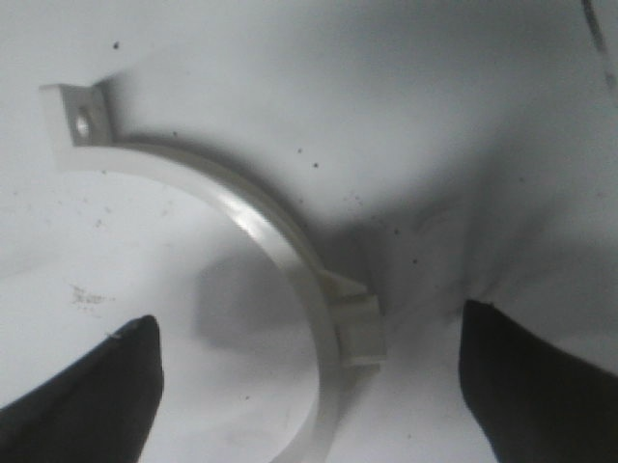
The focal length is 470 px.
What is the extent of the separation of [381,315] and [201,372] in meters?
0.06

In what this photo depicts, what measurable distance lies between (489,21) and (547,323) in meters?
0.09

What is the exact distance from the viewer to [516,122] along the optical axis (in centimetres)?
12.9

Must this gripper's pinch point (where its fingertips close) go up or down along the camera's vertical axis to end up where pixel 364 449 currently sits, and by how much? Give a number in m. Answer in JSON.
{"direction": "down", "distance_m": 0.039}

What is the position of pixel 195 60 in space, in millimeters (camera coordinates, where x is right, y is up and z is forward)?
(-31, 44, 132)

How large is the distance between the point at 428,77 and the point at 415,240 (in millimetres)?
45

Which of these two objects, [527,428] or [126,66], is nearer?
[527,428]

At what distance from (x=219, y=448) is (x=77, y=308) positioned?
63 millimetres

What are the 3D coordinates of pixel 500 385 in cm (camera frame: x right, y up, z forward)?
(4.0, -3.4, 9.9)

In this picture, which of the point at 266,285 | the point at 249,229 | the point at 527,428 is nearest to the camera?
the point at 527,428

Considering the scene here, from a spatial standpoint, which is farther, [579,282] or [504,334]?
[579,282]

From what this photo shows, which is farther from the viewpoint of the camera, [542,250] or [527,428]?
[542,250]

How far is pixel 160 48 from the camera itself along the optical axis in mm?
132

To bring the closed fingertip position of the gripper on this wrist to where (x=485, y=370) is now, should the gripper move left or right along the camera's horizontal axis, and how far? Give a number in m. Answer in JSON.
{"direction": "right", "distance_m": 0.037}

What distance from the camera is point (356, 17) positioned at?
5.04 inches

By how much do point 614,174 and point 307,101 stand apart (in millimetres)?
86

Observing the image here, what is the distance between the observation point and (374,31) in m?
0.13

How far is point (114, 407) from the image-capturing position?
92mm

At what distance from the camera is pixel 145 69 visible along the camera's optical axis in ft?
0.44

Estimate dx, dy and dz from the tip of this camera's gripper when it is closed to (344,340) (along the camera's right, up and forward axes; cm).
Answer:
(0.7, -0.1, 1.3)

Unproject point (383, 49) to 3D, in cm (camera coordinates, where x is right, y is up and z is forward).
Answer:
(2.1, 4.6, 12.9)

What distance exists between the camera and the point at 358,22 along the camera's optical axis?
0.13 meters

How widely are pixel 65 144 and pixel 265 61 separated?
0.06 metres

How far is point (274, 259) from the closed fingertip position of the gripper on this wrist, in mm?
25

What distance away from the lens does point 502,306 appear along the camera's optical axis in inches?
5.45

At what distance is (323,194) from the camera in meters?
0.14

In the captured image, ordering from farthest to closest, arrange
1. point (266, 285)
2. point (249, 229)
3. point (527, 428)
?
point (266, 285), point (249, 229), point (527, 428)
